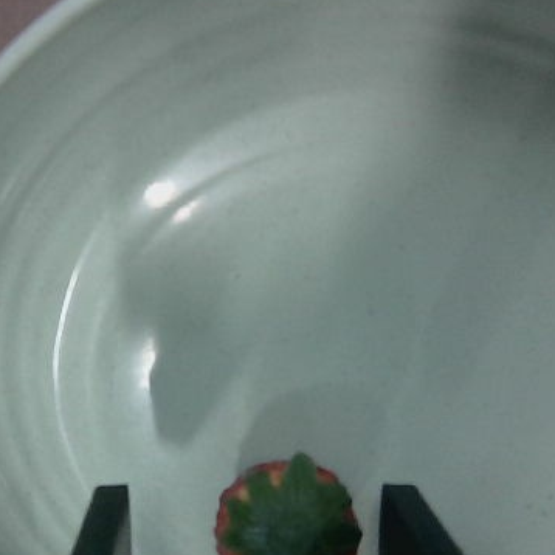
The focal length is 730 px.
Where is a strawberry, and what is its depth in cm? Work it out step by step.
Location: (287, 532)
Opposite edges: (218, 554), (353, 511)
Apparent size = √((353 − 218)² + (554 − 511)²) = 142 px
Actual size ≈ 3.1 cm
Distance = focal length × actual size ÷ apparent size = 730 × 3.1 ÷ 142 = 15.9 cm
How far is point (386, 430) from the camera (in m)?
0.159
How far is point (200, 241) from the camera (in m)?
0.144
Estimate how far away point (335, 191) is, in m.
0.137
